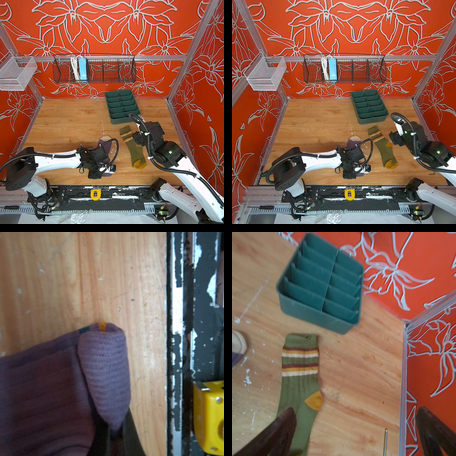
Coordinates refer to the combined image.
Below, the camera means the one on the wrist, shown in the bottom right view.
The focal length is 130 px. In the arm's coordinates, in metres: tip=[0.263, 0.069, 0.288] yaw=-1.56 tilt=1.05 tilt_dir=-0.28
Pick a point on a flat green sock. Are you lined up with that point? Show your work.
Flat green sock: at (300, 380)
Going straight down, the gripper lands at: (306, 416)
Error right in the picture ~ -0.028 m
Error up in the picture ~ 0.075 m
Picture right, in the arm's axes = (cos(yaw), sin(yaw)) = (cos(-1.56), sin(-1.56)) = (0.011, -1.000)
Picture up, in the arm's axes = (-sin(yaw), cos(yaw)) = (1.000, 0.011)
Move = error right * picture right + error up * picture up = -0.028 * (0.011, -1.000) + 0.075 * (1.000, 0.011) = (0.075, 0.029) m
Goal = tip + move = (0.263, 0.069) + (0.075, 0.029) = (0.338, 0.098) m
Distance to move = sqrt(0.075**2 + 0.029**2) = 0.080 m
Lined up (within 0.02 m)? 0.080 >= 0.02, so no
